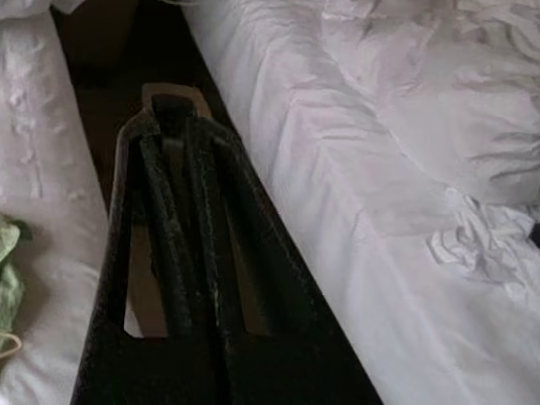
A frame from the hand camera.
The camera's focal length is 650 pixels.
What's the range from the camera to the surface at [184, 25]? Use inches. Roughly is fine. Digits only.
72
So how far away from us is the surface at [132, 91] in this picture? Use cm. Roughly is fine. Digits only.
193
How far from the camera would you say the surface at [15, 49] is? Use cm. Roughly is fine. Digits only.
103
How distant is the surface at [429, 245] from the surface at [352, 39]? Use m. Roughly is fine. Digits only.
0.46
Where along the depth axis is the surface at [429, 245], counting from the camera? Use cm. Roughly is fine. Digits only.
114
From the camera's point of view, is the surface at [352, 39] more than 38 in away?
Yep
